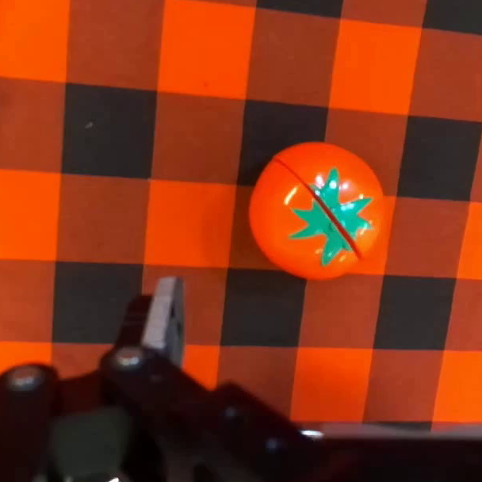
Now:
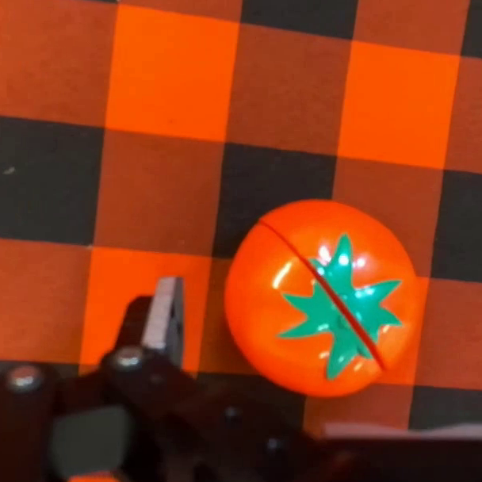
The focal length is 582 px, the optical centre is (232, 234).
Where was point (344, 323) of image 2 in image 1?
[333, 228]
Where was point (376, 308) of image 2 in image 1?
[355, 217]
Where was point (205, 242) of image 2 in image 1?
[232, 174]
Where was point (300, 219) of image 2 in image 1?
[302, 156]
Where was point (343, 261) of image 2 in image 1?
[333, 185]
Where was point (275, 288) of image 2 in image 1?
[286, 204]
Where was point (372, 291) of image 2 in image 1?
[352, 205]
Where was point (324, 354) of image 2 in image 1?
[319, 250]
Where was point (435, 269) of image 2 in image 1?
[400, 189]
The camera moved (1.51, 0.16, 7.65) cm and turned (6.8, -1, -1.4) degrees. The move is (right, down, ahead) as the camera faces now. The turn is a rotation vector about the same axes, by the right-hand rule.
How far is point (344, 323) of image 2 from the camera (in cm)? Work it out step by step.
Match in image 1: (333, 228)
Lens distortion: small
With the camera's turn undone = (333, 228) rotated by (-6.8, 1, 1.4) degrees = (343, 300)
Shift in y = 300 - 323 = -23 px
Pixels from centre = 300 - 234 = 66 px
Depth = (focal length * move down - pixels from centre * move ahead) / shift = (582 * 0.16 - 66 * 7.65) / (-23) = (93.12 - 504.9) / (-23) = -411.78 / (-23) = 17.9 cm
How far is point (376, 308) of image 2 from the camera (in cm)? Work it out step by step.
Match in image 1: (355, 217)
Lens distortion: small
With the camera's turn undone = (355, 217) rotated by (-6.8, 1, 1.4) degrees = (366, 289)
Shift in y = 289 - 308 = -19 px
Pixels from centre = 289 - 234 = 55 px
Depth = (focal length * move down - pixels from centre * move ahead) / shift = (582 * 0.16 - 55 * 7.65) / (-19) = (93.12 - 420.75) / (-19) = -327.63 / (-19) = 17.2 cm
